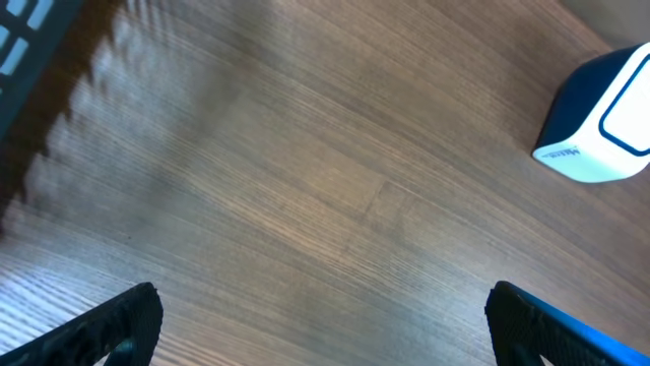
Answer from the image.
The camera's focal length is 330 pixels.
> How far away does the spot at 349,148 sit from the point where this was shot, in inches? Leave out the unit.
12.9
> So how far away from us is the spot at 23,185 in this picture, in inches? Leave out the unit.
10.5
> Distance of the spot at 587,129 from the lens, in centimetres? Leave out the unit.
31.1
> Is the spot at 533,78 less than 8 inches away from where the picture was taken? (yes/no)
No.
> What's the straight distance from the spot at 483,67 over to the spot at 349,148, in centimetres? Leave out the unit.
18.0
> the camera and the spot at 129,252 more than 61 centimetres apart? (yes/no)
No.
